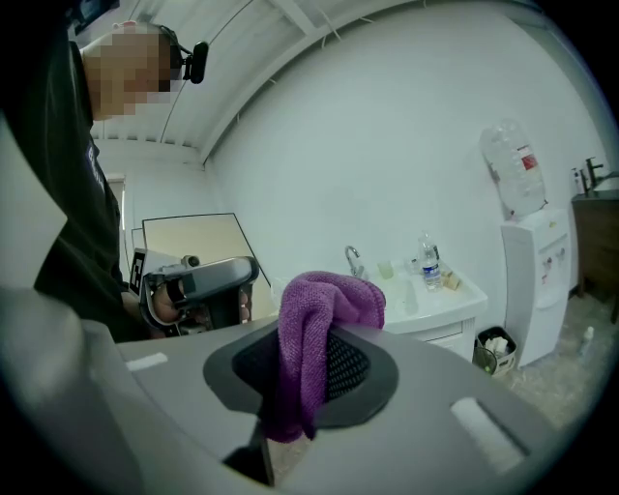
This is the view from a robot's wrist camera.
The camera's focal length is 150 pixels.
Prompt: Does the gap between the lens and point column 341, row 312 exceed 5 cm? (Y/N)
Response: Y.

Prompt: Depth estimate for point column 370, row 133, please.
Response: 73.8 cm.

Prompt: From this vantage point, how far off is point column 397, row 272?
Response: 78.0 cm.

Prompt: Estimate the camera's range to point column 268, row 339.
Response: 7.4 cm.

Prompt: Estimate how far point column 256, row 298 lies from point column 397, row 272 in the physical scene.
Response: 114.7 cm.

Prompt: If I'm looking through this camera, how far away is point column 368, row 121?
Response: 72.5 cm.

